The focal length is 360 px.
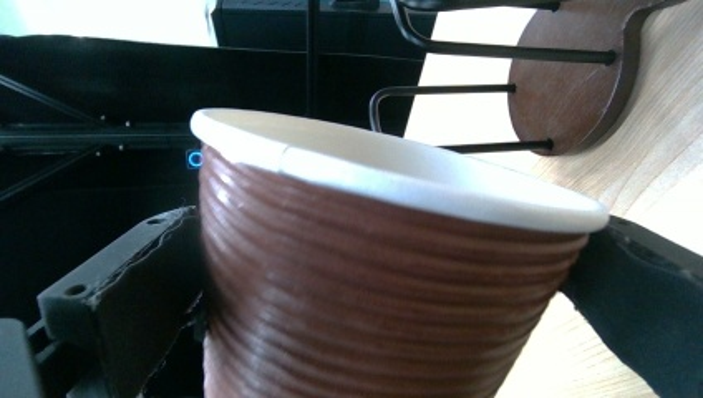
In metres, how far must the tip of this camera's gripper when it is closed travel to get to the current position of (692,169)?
0.16

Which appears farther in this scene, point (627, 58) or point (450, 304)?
point (627, 58)

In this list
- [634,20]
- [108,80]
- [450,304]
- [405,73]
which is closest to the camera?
[450,304]

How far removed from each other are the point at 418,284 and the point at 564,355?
266mm

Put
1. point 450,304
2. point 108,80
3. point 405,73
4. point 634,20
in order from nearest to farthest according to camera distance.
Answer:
point 450,304 < point 634,20 < point 108,80 < point 405,73

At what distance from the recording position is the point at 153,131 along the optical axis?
4.461ft

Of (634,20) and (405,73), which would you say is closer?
(634,20)

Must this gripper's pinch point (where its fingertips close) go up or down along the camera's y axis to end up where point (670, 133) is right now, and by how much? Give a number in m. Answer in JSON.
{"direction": "up", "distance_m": 0.039}

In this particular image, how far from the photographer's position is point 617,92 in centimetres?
19.5

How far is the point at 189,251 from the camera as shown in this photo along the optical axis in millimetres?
78

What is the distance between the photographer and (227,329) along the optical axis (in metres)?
0.06

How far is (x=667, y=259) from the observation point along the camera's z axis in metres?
0.06

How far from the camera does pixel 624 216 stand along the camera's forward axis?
0.670 ft

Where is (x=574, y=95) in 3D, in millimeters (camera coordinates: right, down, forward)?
(139, -64, 223)

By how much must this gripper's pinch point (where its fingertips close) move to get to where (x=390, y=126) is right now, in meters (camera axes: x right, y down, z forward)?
(0.158, -0.305, 1.391)

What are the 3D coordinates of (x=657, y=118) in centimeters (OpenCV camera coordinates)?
(15.7, -4.1, 18.3)

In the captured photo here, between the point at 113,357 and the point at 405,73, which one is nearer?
the point at 113,357

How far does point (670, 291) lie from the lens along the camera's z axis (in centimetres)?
6.2

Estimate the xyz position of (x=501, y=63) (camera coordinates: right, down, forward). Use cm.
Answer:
(13.7, -12.2, 32.4)

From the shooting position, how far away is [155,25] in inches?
54.36

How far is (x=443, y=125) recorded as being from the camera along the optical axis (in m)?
0.47

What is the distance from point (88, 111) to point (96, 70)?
0.553 feet

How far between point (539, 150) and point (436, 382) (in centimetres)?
23.5

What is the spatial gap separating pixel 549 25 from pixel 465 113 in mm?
165

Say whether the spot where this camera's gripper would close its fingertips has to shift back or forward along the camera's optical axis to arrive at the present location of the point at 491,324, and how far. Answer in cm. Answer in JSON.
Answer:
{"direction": "back", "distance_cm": 5.1}

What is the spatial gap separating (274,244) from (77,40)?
1.52m
